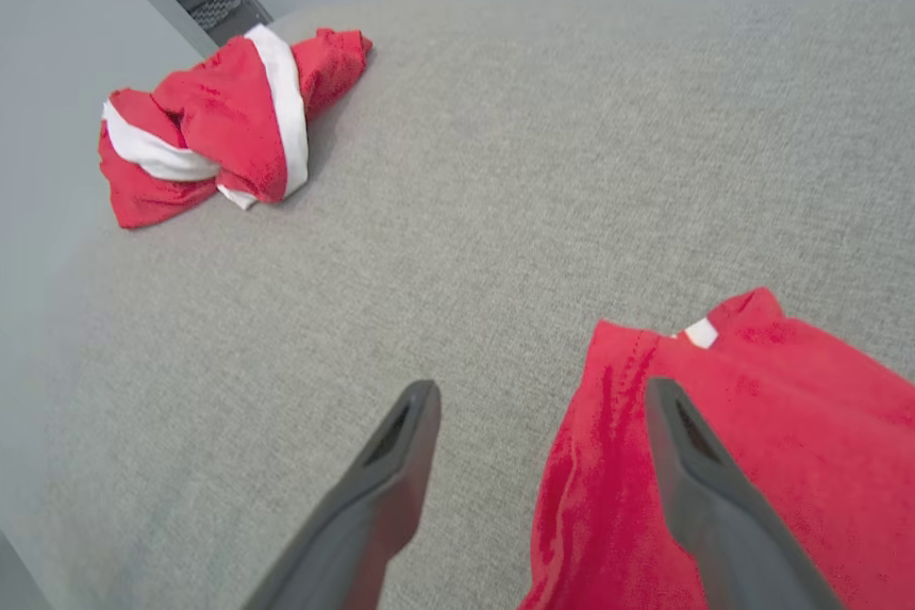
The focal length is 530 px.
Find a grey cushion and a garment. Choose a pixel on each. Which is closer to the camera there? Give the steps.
Grey cushion: pixel (613, 152), depth ≈ 24.1 cm
Garment: pixel (206, 136), depth ≈ 30.2 cm
Comparison: 24.1 < 30.2
Answer: grey cushion
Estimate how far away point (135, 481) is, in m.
0.279
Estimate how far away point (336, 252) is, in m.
0.279
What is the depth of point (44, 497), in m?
0.313
